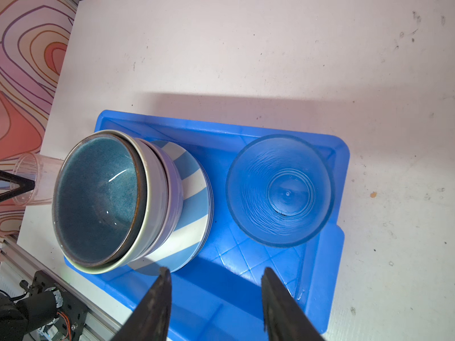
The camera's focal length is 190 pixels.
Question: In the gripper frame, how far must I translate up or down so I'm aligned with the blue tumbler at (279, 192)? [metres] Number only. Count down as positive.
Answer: 0.066

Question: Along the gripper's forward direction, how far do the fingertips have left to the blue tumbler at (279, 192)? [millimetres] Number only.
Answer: 172

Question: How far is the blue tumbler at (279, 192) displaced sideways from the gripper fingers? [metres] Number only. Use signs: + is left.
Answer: -0.094

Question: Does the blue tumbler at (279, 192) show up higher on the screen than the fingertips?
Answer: yes

